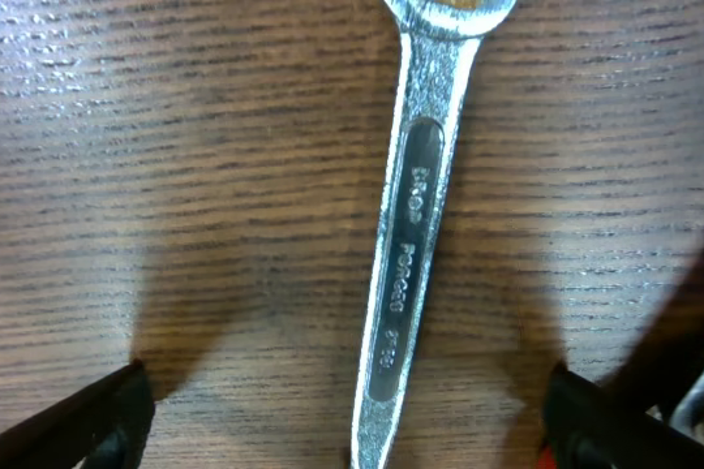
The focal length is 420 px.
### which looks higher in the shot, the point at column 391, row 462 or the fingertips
The fingertips are higher in the shot.

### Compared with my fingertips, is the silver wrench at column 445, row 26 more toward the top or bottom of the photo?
The silver wrench at column 445, row 26 is nearer the top of the photo than the fingertips.

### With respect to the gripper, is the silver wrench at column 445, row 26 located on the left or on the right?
From what I can see, right.

